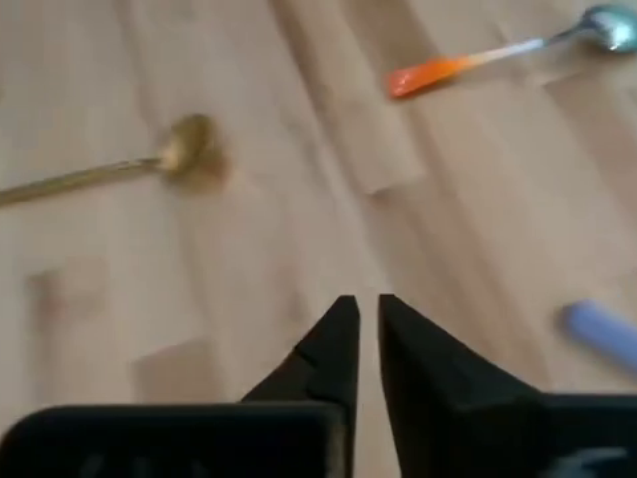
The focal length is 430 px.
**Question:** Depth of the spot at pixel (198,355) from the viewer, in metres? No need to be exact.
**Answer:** Somewhere near 0.21 metres.

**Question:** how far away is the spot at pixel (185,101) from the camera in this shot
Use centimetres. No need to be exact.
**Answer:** I'd estimate 27 centimetres.

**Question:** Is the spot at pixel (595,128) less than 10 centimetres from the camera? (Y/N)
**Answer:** N

